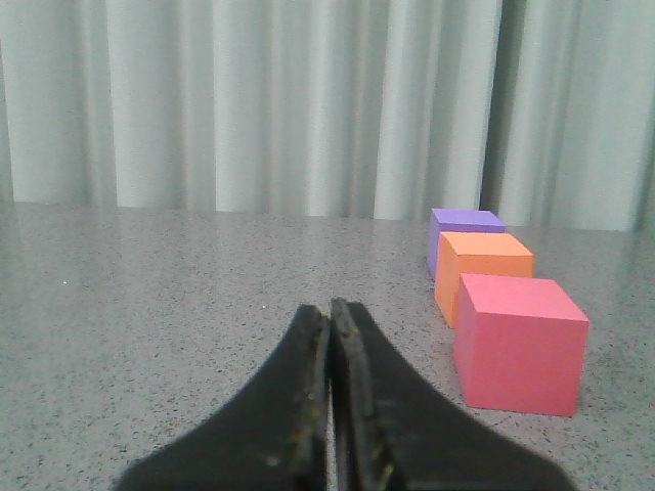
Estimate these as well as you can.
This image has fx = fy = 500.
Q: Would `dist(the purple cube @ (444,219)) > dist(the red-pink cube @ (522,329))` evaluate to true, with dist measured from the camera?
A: Yes.
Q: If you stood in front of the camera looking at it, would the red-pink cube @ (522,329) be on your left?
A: Yes.
